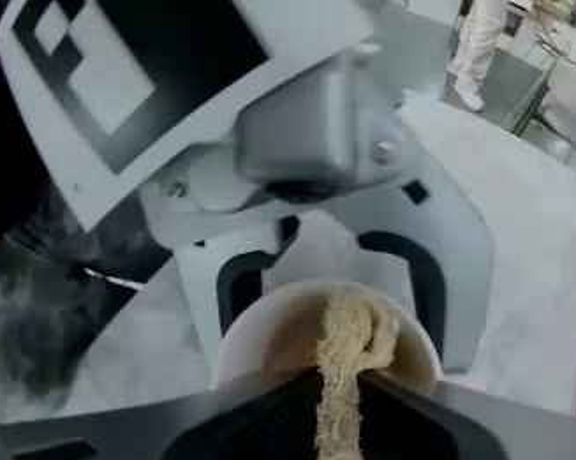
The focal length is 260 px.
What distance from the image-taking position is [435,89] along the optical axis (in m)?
1.417

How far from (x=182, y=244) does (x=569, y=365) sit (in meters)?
0.292

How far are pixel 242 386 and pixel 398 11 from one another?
3282mm

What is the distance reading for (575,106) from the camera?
514 mm

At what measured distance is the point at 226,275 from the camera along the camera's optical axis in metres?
0.124

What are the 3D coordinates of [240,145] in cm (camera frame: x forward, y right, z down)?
(7.1, -1.3, -2.2)

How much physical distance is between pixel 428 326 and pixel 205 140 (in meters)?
0.115

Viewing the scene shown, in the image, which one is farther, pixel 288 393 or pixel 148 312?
pixel 148 312

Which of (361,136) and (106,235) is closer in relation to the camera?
(361,136)

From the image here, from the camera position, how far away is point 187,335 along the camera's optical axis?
19.3 centimetres

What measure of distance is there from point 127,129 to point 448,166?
0.872 feet

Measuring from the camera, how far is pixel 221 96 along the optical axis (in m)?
0.065

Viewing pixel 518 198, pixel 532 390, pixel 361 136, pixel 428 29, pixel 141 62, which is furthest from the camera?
pixel 428 29

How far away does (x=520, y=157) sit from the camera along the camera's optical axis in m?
0.230

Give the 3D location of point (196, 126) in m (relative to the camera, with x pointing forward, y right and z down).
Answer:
(0.070, -0.025, -0.028)

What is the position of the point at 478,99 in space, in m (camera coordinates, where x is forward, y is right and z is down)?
(1.205, 1.066, -0.778)

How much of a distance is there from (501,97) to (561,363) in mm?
1873

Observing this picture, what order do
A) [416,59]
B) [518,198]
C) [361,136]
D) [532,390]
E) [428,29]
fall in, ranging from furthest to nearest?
[428,29] → [416,59] → [518,198] → [532,390] → [361,136]

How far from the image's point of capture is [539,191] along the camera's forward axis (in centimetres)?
20.6

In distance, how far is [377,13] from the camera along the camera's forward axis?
2124 millimetres

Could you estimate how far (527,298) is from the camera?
16.1cm

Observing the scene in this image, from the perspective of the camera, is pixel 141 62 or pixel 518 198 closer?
pixel 141 62

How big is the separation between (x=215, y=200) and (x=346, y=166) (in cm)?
5.5
